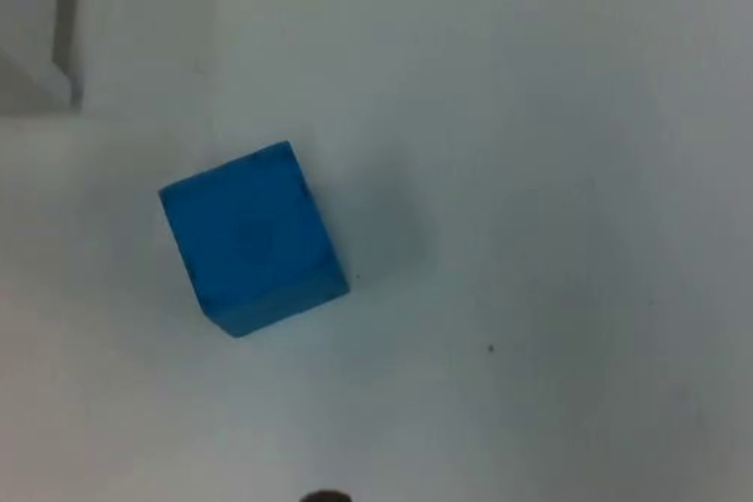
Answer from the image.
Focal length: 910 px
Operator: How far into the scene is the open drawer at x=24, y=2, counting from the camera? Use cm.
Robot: 34.9 centimetres
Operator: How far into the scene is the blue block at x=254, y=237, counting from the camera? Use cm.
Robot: 31.2 centimetres
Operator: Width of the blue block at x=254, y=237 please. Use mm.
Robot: 49 millimetres
